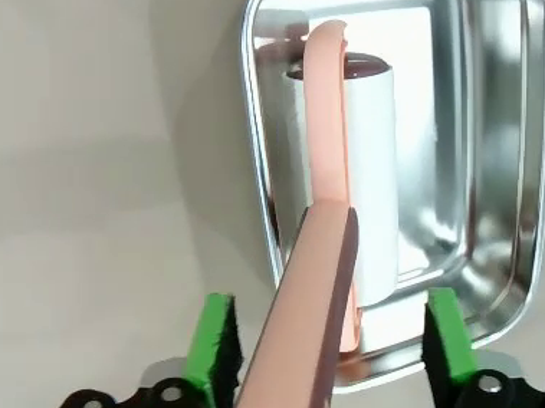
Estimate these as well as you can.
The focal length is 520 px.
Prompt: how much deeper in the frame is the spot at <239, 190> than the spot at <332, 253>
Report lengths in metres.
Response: 0.090 m

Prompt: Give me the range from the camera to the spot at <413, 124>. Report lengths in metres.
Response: 0.243 m

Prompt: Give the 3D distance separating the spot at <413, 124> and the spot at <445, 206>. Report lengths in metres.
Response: 0.051 m

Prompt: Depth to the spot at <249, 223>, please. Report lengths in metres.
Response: 0.245 m

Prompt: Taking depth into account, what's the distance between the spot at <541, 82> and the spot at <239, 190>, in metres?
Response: 0.141 m

